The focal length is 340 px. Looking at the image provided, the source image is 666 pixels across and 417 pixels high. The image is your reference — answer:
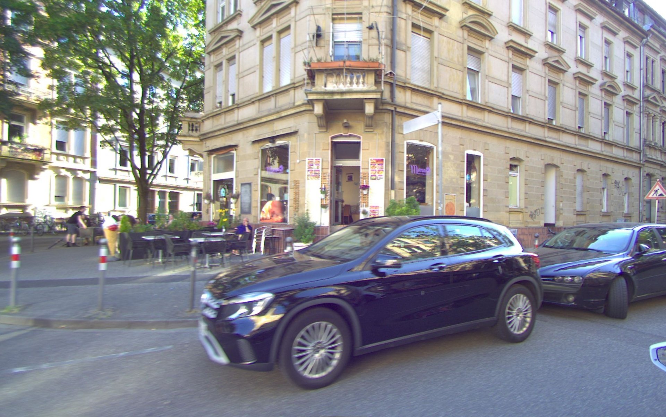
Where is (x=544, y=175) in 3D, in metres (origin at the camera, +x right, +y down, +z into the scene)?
(10.45, -1.70, 17.13)

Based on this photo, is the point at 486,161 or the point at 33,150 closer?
the point at 486,161

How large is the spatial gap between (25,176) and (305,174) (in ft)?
76.7

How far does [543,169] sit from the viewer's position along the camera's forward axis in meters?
17.2

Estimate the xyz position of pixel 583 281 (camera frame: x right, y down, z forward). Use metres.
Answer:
(3.76, 1.03, 5.17)

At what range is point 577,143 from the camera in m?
17.4

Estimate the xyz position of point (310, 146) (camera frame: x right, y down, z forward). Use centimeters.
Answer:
(-80, -202, 1110)

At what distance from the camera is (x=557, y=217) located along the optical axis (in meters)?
16.7

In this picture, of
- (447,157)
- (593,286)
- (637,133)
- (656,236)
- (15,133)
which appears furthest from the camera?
(15,133)

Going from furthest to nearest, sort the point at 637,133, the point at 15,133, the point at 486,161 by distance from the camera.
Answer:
the point at 15,133
the point at 637,133
the point at 486,161

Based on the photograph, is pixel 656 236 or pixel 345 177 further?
pixel 345 177

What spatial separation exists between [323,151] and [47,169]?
24017mm

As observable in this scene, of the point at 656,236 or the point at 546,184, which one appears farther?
the point at 546,184

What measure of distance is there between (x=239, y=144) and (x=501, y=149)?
35.3 feet

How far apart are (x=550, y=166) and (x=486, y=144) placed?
560 centimetres

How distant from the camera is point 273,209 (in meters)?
12.2

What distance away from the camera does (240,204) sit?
13.5 metres

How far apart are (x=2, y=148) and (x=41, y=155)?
2.06 m

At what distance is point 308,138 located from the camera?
36.4ft

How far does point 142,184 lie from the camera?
18.9 metres

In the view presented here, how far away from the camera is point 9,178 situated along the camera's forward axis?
2243 cm

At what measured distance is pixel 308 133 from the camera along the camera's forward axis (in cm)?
1115

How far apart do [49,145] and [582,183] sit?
3411 centimetres
